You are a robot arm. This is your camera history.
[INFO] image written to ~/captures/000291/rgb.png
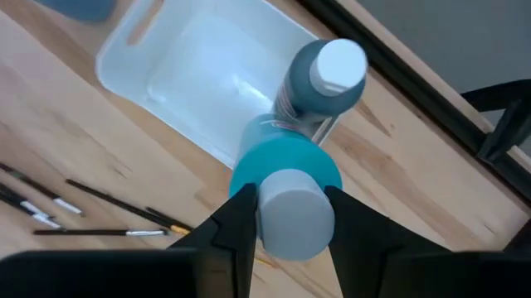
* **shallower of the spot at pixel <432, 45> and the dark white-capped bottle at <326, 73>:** The dark white-capped bottle at <326, 73>.
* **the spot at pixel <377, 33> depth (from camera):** 30.3 centimetres.
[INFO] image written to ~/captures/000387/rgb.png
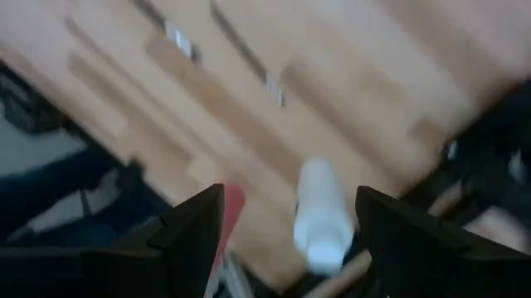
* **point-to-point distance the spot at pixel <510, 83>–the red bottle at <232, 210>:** 33.4 centimetres.
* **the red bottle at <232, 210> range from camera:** 32.3 centimetres.
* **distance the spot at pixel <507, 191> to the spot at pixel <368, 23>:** 23.7 centimetres.
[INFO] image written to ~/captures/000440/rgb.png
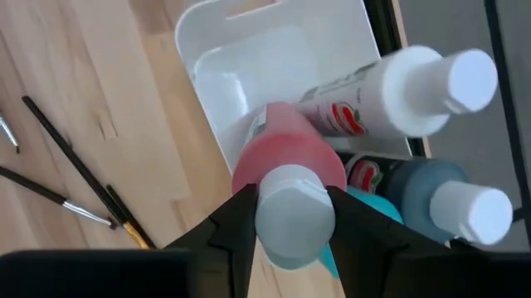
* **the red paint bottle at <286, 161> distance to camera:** 11.0 centimetres.
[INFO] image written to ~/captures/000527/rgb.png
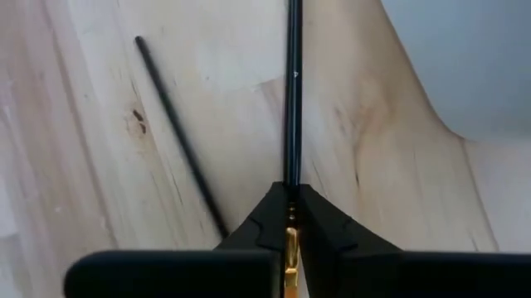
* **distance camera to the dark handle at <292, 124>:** 9.5 centimetres.
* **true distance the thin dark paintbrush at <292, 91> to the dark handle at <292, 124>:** 1.2 centimetres.
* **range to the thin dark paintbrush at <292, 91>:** 9.5 centimetres.
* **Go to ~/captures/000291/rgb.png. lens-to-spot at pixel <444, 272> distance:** 4.2 centimetres.
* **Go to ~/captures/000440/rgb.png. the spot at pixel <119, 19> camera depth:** 23.3 centimetres.
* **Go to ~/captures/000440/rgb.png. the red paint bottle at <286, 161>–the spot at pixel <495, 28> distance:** 183.8 centimetres.
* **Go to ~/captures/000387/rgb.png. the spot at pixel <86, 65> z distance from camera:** 35.4 centimetres.
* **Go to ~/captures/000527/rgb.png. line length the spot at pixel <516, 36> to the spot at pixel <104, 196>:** 15.5 centimetres.
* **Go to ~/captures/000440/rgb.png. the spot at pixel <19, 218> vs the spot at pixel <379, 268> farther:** The spot at pixel <19, 218>.
